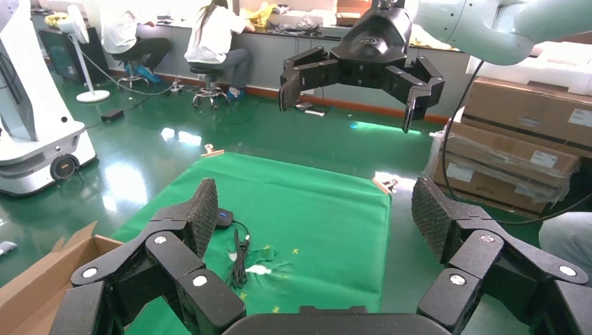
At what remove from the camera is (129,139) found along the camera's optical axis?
2.68 m

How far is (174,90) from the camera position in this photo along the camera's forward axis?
12.388 ft

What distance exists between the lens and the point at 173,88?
3.80m

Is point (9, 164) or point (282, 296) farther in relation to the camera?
point (9, 164)

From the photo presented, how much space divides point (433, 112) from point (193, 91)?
9.098 ft

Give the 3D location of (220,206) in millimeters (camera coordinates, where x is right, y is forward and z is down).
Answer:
(-192, 761, 90)

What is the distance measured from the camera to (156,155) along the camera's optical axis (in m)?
2.47

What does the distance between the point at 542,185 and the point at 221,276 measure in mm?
1790

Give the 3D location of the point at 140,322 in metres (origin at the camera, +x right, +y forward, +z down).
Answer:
(-0.263, 0.508, 0.255)

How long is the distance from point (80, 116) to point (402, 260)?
331.1cm

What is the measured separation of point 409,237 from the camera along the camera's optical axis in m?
1.75

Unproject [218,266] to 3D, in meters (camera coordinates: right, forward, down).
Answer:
(-0.158, 0.609, 0.191)

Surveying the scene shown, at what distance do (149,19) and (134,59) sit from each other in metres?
0.51

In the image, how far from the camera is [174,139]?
2.73 m

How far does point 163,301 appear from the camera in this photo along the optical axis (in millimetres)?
541

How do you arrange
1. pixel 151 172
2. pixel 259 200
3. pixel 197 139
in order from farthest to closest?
pixel 197 139 → pixel 151 172 → pixel 259 200

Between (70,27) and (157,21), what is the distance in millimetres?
891

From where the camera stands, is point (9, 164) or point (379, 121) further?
point (379, 121)

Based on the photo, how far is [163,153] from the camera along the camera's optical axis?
98.64 inches

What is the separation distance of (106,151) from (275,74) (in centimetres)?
190.2

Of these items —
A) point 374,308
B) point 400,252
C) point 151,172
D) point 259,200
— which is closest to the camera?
point 374,308

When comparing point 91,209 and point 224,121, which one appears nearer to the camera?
point 91,209

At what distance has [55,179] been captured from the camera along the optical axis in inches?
80.23
